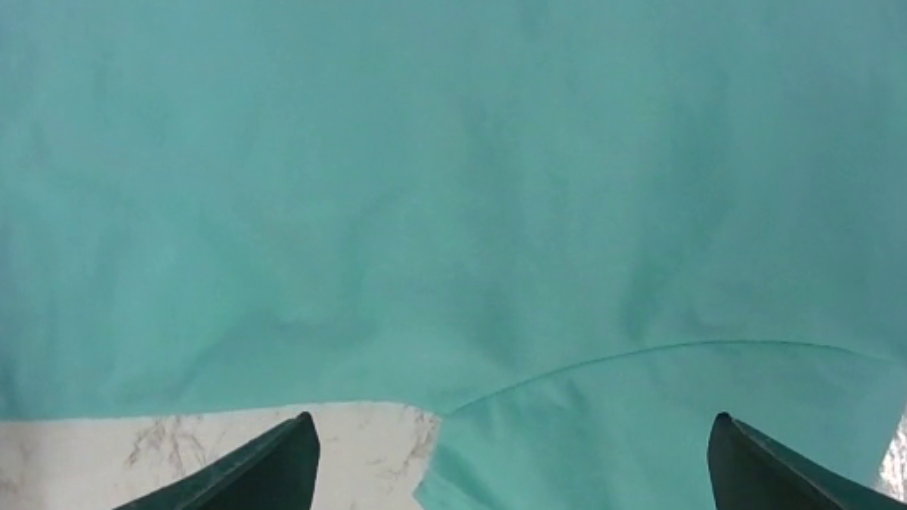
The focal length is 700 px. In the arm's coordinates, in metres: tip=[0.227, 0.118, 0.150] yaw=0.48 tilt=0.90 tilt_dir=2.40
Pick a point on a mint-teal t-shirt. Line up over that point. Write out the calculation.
Mint-teal t-shirt: at (580, 183)
Going straight down, the gripper lands at: (653, 376)
Gap right in the picture ≈ -0.029 m
Gap up in the picture ≈ 0.077 m
Picture right, in the arm's axes = (cos(yaw), sin(yaw)) = (cos(0.48), sin(0.48)) = (0.887, 0.462)
Picture up, in the arm's axes = (-sin(yaw), cos(yaw)) = (-0.462, 0.887)
Move = gap right * picture right + gap up * picture up = -0.029 * (0.887, 0.462) + 0.077 * (-0.462, 0.887) = (-0.061, 0.055) m
Goal = tip + move = (0.227, 0.118) + (-0.061, 0.055) = (0.166, 0.173) m
Length of the move = sqrt((-0.061)^2 + 0.055^2) = 0.082 m
Lined up to begin with (within 0.02 m)? 0.082 >= 0.02, so no
